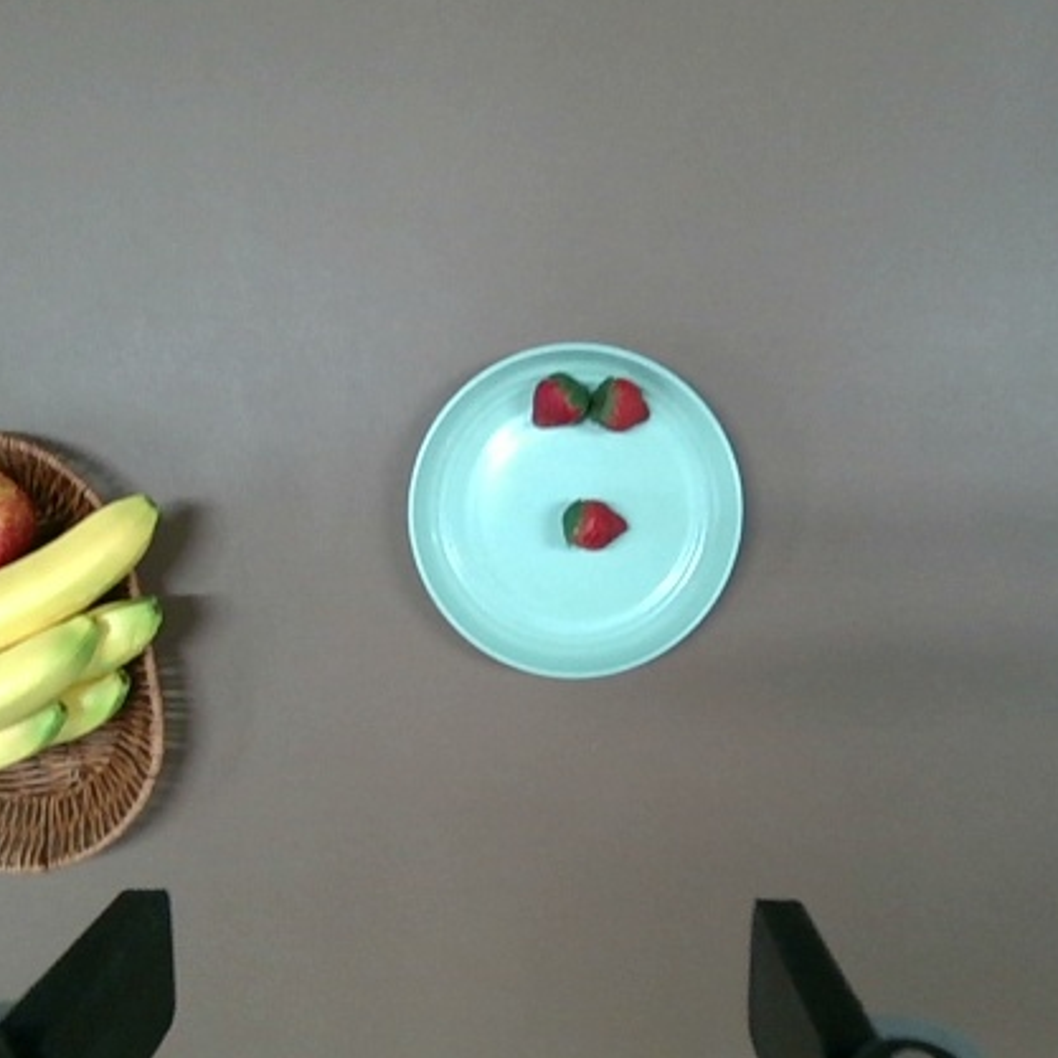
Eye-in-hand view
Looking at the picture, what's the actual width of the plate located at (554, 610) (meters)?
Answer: 0.198 m
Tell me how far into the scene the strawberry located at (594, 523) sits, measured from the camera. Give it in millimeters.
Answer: 580 mm
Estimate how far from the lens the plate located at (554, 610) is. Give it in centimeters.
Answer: 61.4 cm
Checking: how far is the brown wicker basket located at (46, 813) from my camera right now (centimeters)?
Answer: 63.4 cm
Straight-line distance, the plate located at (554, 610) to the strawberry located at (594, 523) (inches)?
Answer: 2.6 in
